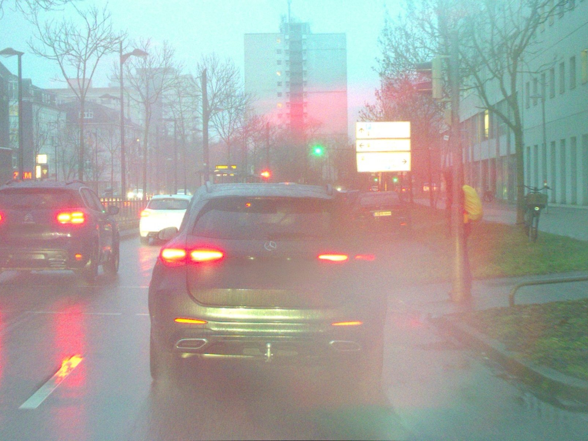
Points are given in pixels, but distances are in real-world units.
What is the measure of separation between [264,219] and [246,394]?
124 cm

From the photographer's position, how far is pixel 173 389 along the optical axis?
894cm

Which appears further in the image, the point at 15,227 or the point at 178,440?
the point at 15,227

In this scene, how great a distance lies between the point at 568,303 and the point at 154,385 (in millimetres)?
7098

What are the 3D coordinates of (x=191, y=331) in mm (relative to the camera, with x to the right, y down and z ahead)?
(-730, 784, 8958)

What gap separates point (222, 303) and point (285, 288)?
47 centimetres

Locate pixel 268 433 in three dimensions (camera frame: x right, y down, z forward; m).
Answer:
(-0.18, 1.49, 8.87)

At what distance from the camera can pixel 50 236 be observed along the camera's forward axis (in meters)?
19.1

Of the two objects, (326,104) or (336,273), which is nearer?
(336,273)

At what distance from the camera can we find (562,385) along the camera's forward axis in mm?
9711

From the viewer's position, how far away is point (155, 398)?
9029mm

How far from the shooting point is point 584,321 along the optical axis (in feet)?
41.9

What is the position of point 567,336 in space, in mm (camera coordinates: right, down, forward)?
(2617, 1103, 12044)

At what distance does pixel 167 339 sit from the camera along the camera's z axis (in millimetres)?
8934

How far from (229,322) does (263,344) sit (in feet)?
0.95

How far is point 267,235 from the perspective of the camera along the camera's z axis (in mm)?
8992

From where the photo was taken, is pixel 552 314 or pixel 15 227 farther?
pixel 15 227

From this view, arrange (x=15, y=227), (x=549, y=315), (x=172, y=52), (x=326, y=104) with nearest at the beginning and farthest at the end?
(x=549, y=315), (x=15, y=227), (x=172, y=52), (x=326, y=104)

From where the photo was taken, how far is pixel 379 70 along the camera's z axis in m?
63.5

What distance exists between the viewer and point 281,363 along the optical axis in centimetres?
899

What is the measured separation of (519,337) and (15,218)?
368 inches

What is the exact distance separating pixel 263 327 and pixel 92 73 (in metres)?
32.4

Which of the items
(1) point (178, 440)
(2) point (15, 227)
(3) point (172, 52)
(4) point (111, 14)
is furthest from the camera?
(3) point (172, 52)
